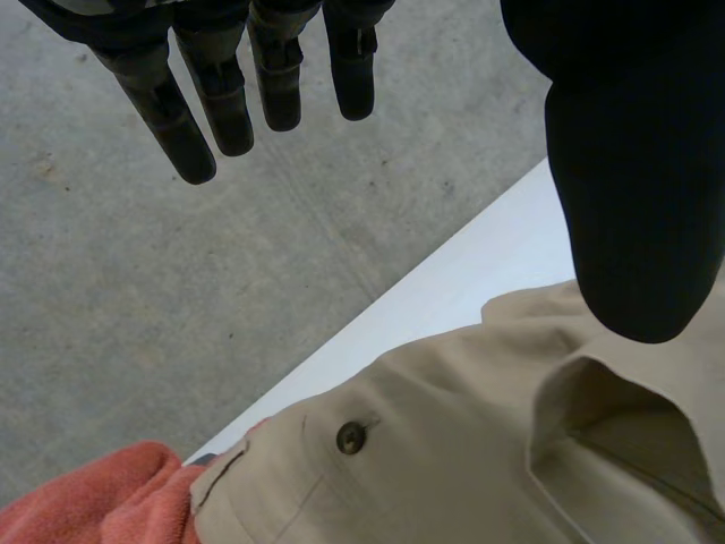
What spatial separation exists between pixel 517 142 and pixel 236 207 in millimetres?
505

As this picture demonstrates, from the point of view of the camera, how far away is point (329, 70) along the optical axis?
2.142ft

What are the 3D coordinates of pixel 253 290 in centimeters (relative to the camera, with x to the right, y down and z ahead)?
(-15.9, 2.2, 64.1)

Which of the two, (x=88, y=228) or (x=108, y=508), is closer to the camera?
(x=108, y=508)

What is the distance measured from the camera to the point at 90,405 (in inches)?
22.66

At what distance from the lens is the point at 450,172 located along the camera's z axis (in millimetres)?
747

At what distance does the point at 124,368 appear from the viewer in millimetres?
587

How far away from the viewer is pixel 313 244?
66.9 centimetres

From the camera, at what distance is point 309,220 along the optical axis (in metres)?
0.66

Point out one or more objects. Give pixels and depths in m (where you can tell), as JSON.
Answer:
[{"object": "beige garment", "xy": [453, 452]}, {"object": "orange cloth", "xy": [91, 498], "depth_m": 0.322}]

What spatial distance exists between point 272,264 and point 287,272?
0.081 ft

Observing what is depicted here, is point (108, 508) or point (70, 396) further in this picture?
point (70, 396)

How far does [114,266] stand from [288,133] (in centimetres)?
29.6

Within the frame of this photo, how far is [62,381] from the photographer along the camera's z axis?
56.1 cm

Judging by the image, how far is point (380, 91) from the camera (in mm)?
686

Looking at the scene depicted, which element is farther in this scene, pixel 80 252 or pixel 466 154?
pixel 466 154

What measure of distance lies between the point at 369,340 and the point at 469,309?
0.498 ft

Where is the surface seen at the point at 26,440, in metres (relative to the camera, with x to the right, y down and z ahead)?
(-0.422, 0.206, 0.552)
